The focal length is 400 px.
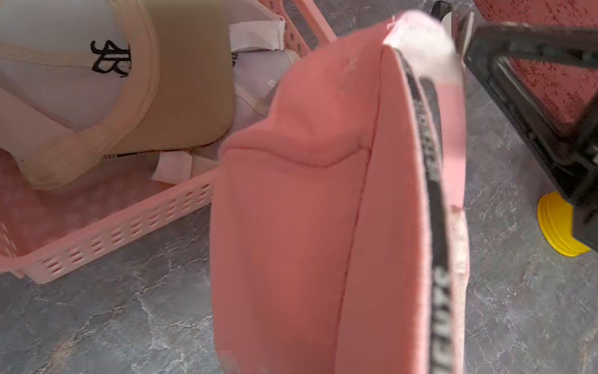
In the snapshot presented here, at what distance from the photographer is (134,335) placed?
1.108ft

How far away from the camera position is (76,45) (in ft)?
1.315

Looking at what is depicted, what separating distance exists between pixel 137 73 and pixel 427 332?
1.272 feet

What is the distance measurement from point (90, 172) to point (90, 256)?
0.077 m

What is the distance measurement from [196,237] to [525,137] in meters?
0.296

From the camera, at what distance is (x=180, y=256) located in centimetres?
37.4

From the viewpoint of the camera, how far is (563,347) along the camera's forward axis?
470 mm

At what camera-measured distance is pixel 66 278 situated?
341 millimetres

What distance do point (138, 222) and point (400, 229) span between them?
294 millimetres

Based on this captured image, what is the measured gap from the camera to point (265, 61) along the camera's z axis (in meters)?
0.456

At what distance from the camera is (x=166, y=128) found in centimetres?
37.5

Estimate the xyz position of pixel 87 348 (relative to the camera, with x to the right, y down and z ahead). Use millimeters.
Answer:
(-161, 117, 325)

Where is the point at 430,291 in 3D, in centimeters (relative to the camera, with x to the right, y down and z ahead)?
(2.1, 1.6, 6.1)

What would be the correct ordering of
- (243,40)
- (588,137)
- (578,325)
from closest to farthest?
(588,137), (243,40), (578,325)

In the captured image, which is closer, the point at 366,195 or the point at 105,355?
the point at 366,195

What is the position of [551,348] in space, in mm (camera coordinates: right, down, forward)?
(316, 190, 463)

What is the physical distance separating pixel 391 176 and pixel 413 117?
0.55 inches

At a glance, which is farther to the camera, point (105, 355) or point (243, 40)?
point (243, 40)

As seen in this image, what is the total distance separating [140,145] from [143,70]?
76mm

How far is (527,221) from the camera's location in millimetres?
537

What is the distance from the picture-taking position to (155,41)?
0.392m

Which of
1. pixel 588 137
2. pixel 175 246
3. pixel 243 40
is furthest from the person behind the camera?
pixel 243 40

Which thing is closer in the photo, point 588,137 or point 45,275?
point 588,137
